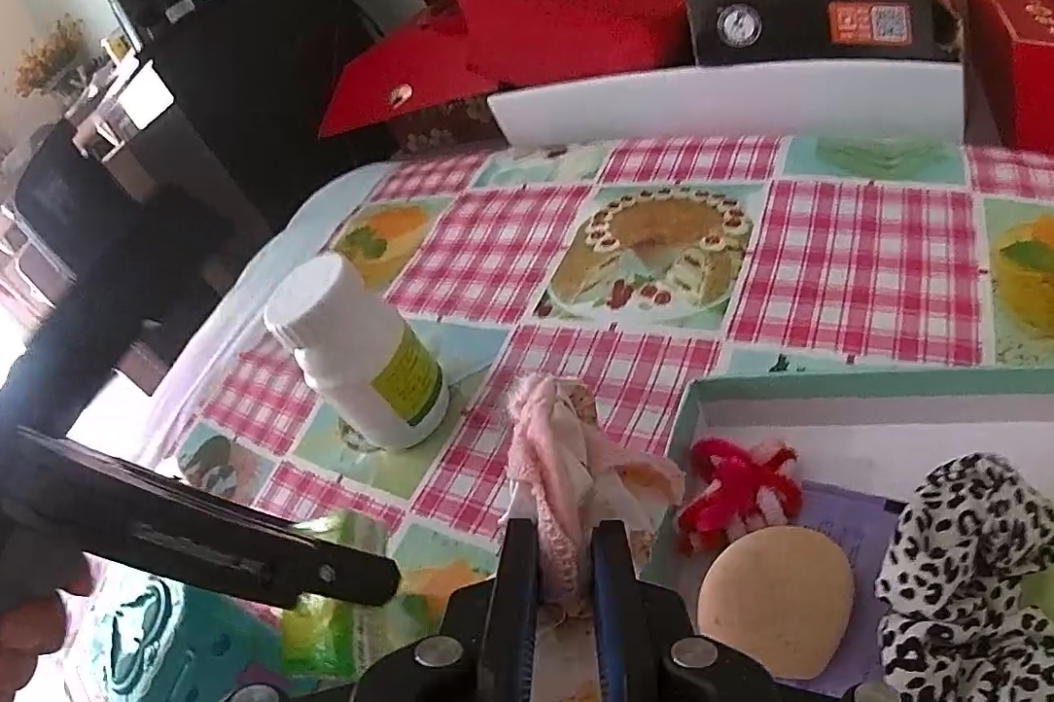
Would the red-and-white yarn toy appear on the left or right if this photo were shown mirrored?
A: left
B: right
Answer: A
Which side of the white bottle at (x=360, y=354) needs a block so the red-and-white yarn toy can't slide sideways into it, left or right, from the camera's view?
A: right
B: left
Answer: A
